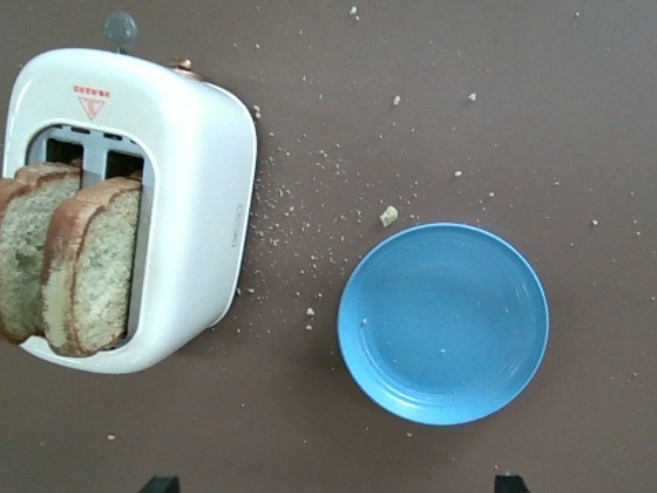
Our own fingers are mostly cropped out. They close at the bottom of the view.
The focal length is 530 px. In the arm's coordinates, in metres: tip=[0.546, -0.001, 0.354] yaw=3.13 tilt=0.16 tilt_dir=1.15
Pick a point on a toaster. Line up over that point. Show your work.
Toaster: at (125, 114)
Where the gripper would land: (384, 266)
Error right in the picture ≈ -0.159 m
Error up in the picture ≈ 0.130 m
Picture right, in the arm's axes = (cos(yaw), sin(yaw)) = (cos(3.13), sin(3.13)) = (-1.000, 0.012)
Picture up, in the arm's axes = (-sin(yaw), cos(yaw)) = (-0.012, -1.000)
Move = error right · picture right + error up · picture up = -0.159 · (-1.000, 0.012) + 0.130 · (-0.012, -1.000) = (0.157, -0.132) m
Target = tip + move = (0.546, -0.001) + (0.157, -0.132) = (0.703, -0.133) m
Distance to move = √(0.157² + (-0.132)²) = 0.205 m
Lined up to begin with (within 0.02 m)? 0.205 ≥ 0.02, so no
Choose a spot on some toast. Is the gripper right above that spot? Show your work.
Toast: at (6, 225)
Where the gripper would land: (384, 266)
Error right in the picture ≈ -0.205 m
Error up in the picture ≈ 0.067 m
Picture right, in the arm's axes = (cos(yaw), sin(yaw)) = (cos(3.13), sin(3.13)) = (-1.000, 0.012)
Picture up, in the arm's axes = (-sin(yaw), cos(yaw)) = (-0.012, -1.000)
Move = error right · picture right + error up · picture up = -0.205 · (-1.000, 0.012) + 0.067 · (-0.012, -1.000) = (0.204, -0.069) m
Target = tip + move = (0.546, -0.001) + (0.204, -0.069) = (0.750, -0.070) m
Distance to move = √(0.204² + (-0.069)²) = 0.215 m
Lined up (within 0.02 m)? 0.215 ≥ 0.02, so no
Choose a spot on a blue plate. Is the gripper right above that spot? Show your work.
Blue plate: at (443, 313)
Where the gripper would land: (384, 266)
Error right in the picture ≈ 0.056 m
Error up in the picture ≈ -0.048 m
Picture right, in the arm's axes = (cos(yaw), sin(yaw)) = (cos(3.13), sin(3.13)) = (-1.000, 0.012)
Picture up, in the arm's axes = (-sin(yaw), cos(yaw)) = (-0.012, -1.000)
Move = error right · picture right + error up · picture up = 0.056 · (-1.000, 0.012) + (-0.048) · (-0.012, -1.000) = (-0.055, 0.049) m
Target = tip + move = (0.546, -0.001) + (-0.055, 0.049) = (0.491, 0.048) m
Distance to move = √((-0.055)² + 0.049²) = 0.074 m
Lined up (within 0.02 m)? 0.074 ≥ 0.02, so no
